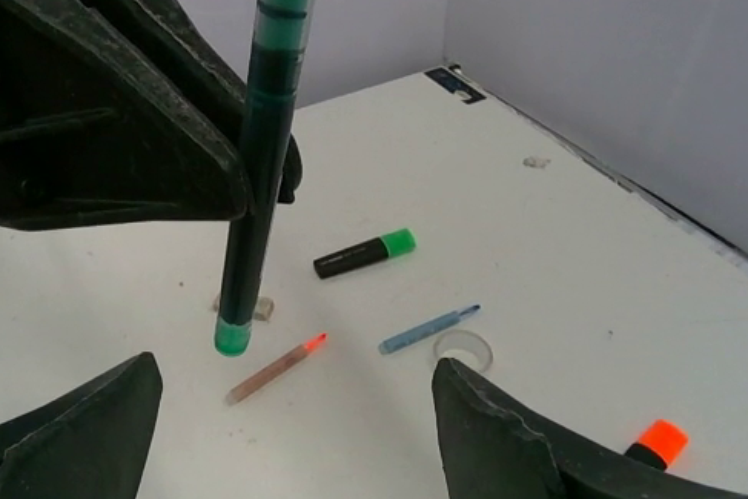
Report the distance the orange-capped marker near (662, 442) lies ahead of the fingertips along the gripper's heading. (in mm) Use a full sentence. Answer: Counting only the direction the gripper points, the orange-capped marker near (662, 442) is ahead of the jaw tips by 122 millimetres.
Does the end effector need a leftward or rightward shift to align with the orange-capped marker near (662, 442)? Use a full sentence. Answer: Compared with the jaws, the orange-capped marker near (662, 442) is off to the right.
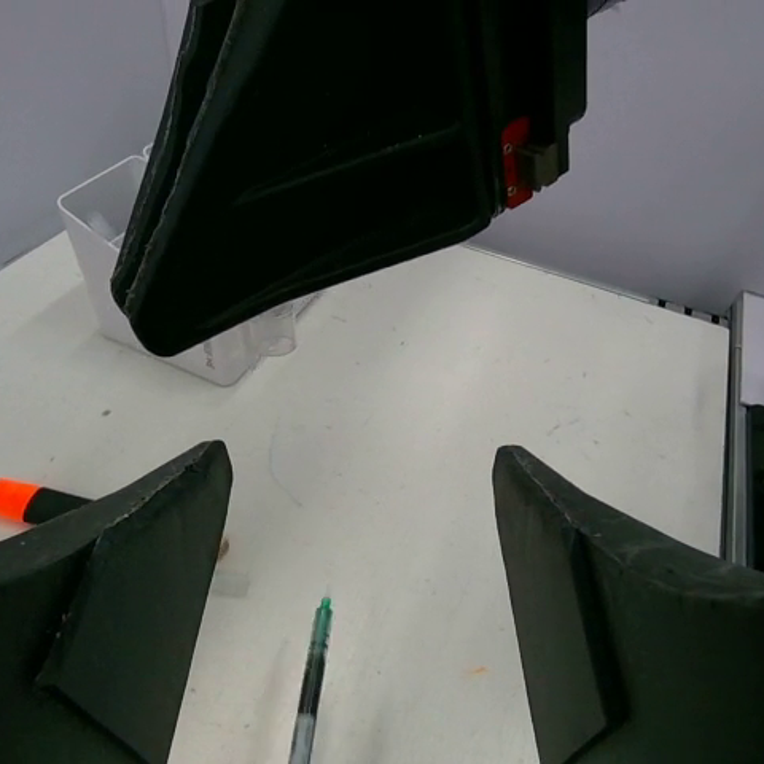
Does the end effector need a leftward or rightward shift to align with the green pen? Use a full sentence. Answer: Compared with the jaws, the green pen is off to the left.
